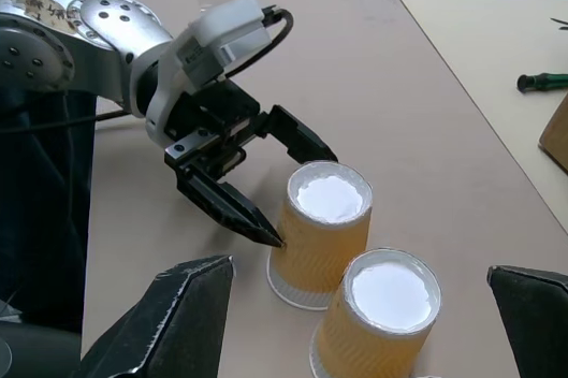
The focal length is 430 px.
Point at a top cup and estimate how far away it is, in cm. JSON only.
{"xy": [328, 206], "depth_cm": 25.8}
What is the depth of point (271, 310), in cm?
30.1
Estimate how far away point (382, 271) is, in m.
0.23
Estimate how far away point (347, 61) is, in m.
0.51
